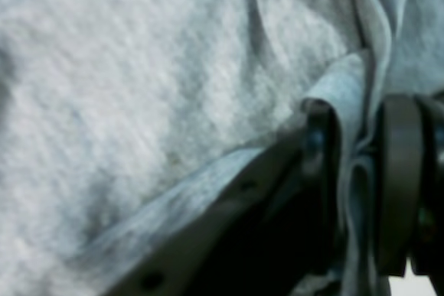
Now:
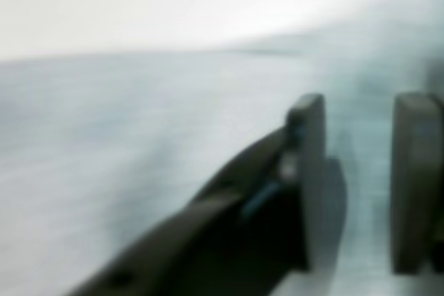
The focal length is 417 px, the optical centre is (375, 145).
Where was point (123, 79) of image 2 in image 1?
out of view
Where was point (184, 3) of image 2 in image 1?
out of view
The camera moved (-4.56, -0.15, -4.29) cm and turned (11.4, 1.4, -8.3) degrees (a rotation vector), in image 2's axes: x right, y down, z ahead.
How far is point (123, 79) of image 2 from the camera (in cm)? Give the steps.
Match in image 1: out of view, so can't triangulate
Depth by eye ≈ 18.4 cm
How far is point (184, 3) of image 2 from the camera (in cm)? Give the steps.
Match in image 1: out of view, so can't triangulate
Depth by eye ≈ 19.5 cm
